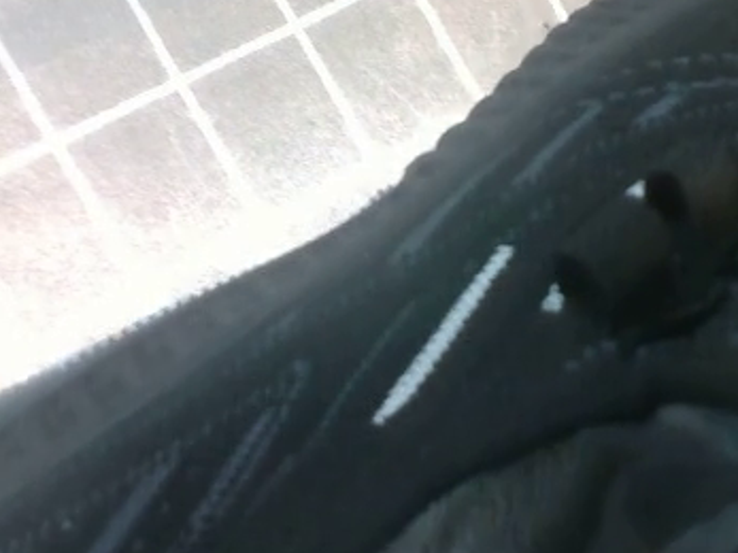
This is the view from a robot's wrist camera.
**So how far away from us is the spot at pixel 209,62 in this picture?
A: 381 millimetres
B: 176 millimetres**
A

**distance from camera to the spot at pixel 343,145?
A: 385 millimetres
B: 185 millimetres**
A

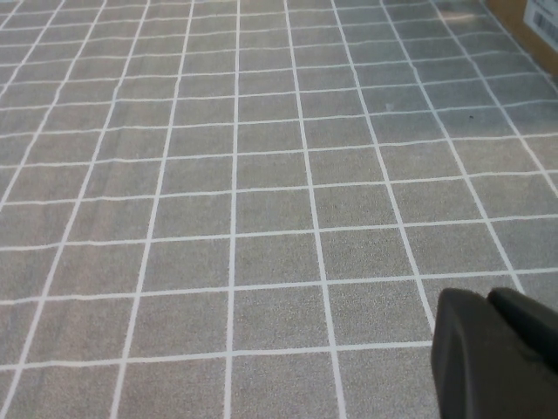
**So how far away from us is the white label at 537,18 in this picture?
A: 1027 millimetres
B: 665 millimetres
C: 431 millimetres**
C

**distance from camera to the spot at pixel 476,321?
A: 51 millimetres
B: 93 millimetres**
B

